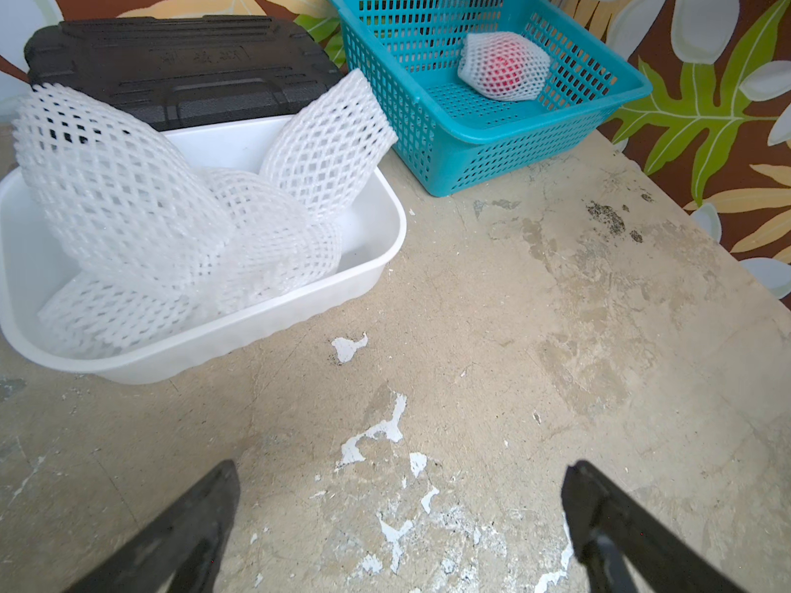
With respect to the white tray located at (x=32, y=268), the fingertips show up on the right side of the frame.
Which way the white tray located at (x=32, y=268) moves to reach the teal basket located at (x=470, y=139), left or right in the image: right.
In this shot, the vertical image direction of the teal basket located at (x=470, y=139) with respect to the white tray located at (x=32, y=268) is up.
